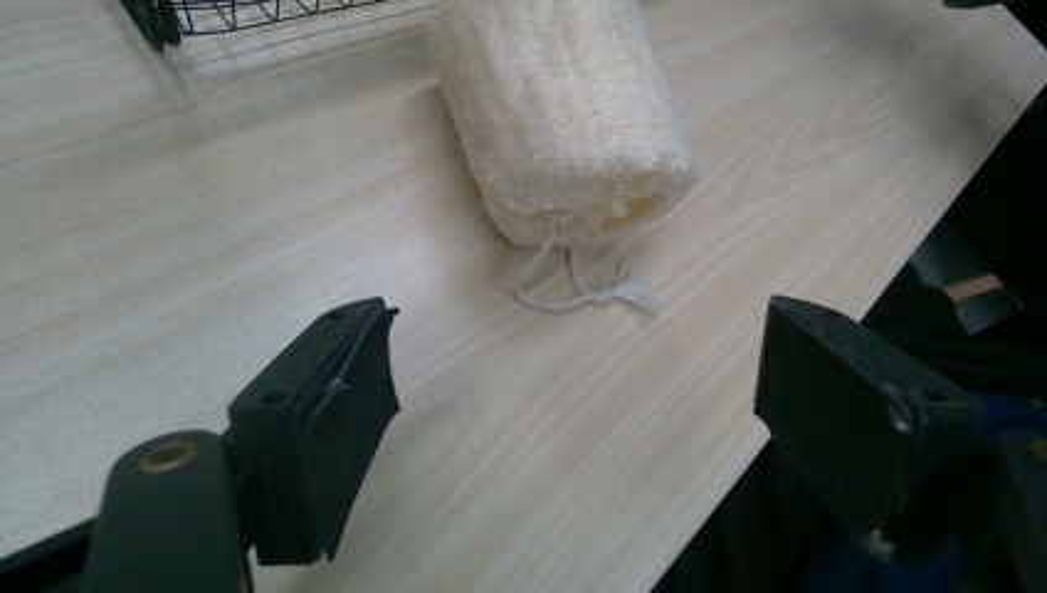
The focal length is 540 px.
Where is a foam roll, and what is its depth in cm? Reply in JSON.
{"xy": [571, 127], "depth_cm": 13.4}
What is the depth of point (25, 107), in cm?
14.1
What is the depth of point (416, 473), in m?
0.141
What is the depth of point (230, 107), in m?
0.161
